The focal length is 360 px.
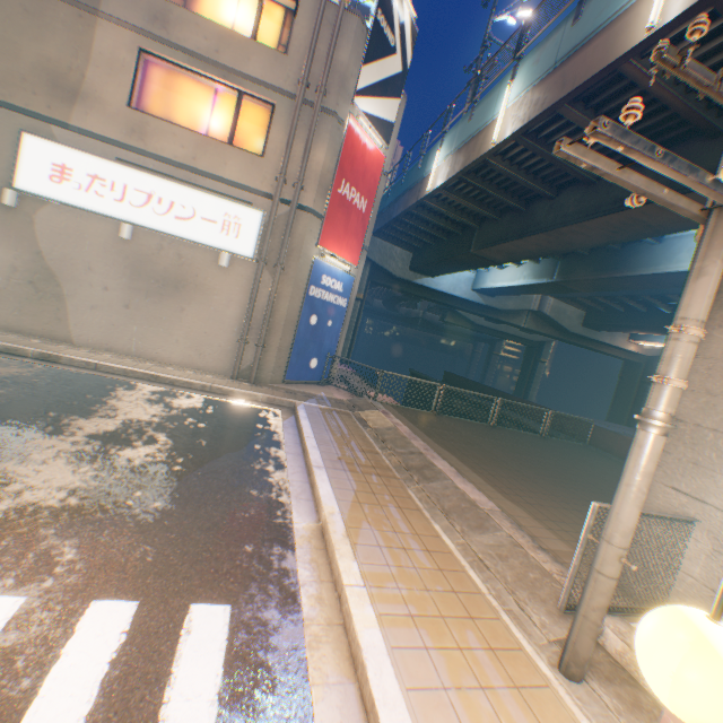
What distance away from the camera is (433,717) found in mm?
2533

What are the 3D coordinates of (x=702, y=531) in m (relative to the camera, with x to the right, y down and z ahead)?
(3.69, 1.84, 3.92)

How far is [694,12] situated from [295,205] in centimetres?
921

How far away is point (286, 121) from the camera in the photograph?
1093cm

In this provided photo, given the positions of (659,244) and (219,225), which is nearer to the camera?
(219,225)

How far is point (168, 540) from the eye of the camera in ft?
12.7

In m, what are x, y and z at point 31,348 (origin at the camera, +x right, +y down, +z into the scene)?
(-8.12, -0.32, 8.88)

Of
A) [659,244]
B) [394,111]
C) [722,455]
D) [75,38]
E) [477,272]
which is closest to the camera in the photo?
[722,455]

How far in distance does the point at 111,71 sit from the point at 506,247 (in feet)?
50.0

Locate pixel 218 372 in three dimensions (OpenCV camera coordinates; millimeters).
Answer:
(-4546, 341, 11500)

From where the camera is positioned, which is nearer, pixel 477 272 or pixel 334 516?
pixel 334 516

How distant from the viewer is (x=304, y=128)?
36.3ft

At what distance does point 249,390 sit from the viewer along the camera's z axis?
34.3 feet

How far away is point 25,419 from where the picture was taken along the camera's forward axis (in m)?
5.70

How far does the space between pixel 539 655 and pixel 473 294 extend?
1082 inches

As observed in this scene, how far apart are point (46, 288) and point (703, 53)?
643 inches

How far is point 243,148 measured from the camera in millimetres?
11273

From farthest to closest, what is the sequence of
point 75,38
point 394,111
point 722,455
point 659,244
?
point 659,244, point 394,111, point 75,38, point 722,455

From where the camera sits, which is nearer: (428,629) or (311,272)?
(428,629)

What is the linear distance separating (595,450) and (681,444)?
485 inches

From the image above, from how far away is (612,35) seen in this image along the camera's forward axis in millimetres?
7824

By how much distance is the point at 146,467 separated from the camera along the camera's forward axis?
5.24 metres

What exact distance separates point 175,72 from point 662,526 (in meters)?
15.1
